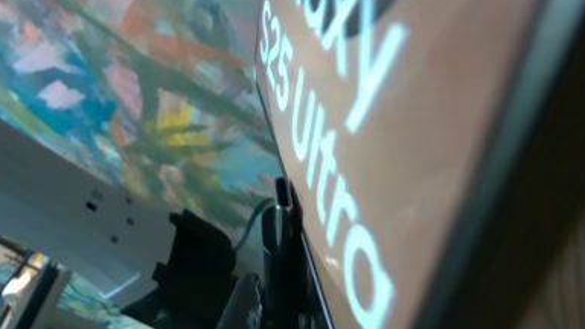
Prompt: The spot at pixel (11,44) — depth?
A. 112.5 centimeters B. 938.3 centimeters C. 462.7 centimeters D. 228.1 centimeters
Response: A. 112.5 centimeters

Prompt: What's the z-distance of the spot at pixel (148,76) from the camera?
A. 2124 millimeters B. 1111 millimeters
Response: B. 1111 millimeters

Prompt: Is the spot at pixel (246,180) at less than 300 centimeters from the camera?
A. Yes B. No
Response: A. Yes

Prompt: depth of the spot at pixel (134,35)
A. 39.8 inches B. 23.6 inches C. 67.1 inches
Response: A. 39.8 inches

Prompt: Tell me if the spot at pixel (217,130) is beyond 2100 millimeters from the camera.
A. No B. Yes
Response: A. No

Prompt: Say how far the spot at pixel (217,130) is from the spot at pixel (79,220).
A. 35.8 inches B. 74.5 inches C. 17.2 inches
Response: A. 35.8 inches

